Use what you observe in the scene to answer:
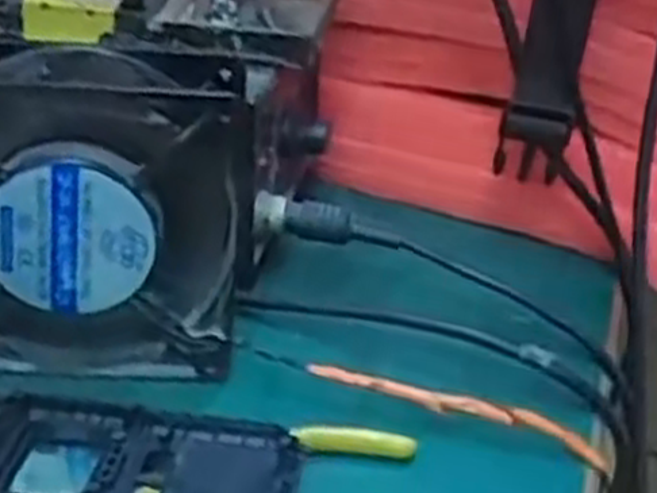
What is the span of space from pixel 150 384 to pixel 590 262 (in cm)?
22.2

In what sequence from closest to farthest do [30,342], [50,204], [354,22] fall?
[50,204] < [30,342] < [354,22]

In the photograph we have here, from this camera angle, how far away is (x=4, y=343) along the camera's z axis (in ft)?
1.349

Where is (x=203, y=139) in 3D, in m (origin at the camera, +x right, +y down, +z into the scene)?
(-0.042, -0.036, 0.363)

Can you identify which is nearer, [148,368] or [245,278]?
[148,368]

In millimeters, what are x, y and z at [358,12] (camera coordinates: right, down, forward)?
(15, -113, 521)

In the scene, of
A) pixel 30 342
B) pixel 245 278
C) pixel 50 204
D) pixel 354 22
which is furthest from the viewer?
pixel 354 22

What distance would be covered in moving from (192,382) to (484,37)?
20.9cm

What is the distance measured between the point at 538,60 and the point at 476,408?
0.510ft

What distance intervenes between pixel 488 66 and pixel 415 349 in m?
0.147

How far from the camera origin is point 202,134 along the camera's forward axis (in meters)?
0.360

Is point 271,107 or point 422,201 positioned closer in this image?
point 271,107

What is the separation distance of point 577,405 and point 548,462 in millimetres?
33

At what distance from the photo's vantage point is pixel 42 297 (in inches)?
15.27

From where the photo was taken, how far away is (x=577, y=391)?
1.396 feet

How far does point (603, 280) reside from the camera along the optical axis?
510 mm

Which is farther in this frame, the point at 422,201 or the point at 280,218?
the point at 422,201

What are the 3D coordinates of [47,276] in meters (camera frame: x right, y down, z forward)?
(-0.100, 0.011, 0.384)

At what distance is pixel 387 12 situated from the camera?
20.28 inches

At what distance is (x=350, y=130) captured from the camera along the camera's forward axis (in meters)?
0.538

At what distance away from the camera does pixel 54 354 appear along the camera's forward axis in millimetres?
416

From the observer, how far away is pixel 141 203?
0.373 meters

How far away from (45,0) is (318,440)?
209mm
